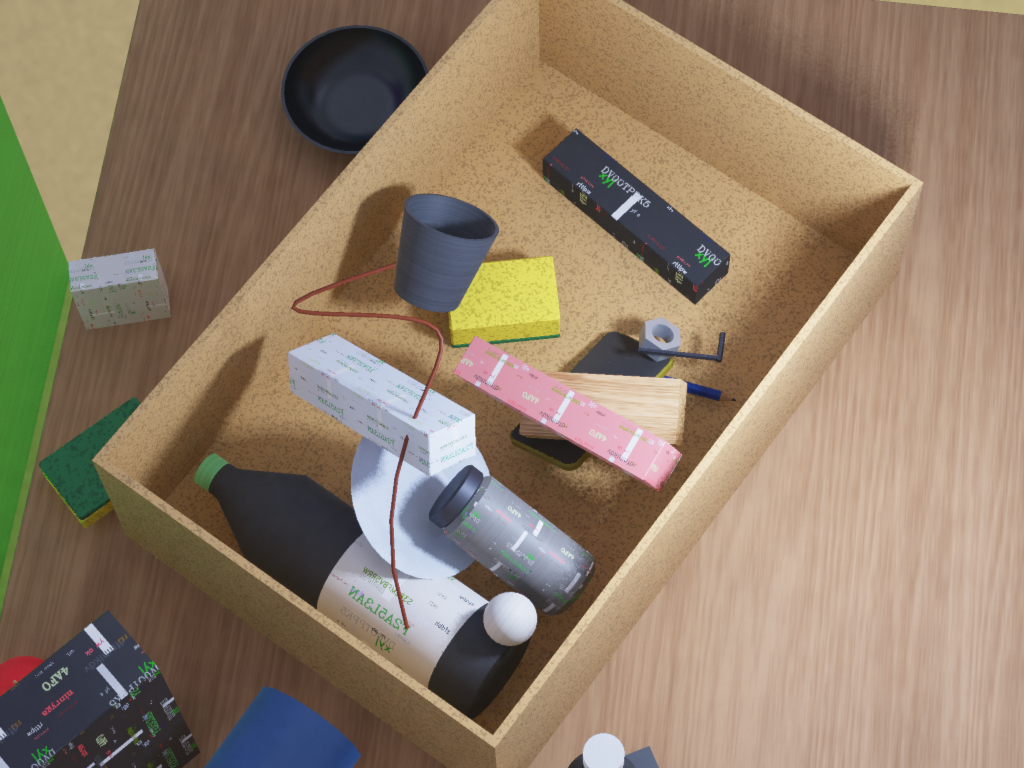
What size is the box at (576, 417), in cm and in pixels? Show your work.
True span ≈ 20.1 cm
Endpoints: (464, 354), (671, 471)
Span in pixels = √((671 − 464)² + (471 − 354)²) = 238 px
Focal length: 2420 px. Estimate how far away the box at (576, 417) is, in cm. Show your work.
Distance from the camera = focal length × true span / span in pixels = 2420 × 20.1 / 238 = 204.4 cm
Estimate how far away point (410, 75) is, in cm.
225.2
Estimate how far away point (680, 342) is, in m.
2.15
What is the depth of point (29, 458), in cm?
298.7
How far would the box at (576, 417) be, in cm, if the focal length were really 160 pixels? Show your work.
Distance from the camera = focal length × true span / span in pixels = 160 × 20.1 / 238 = 13.5 cm
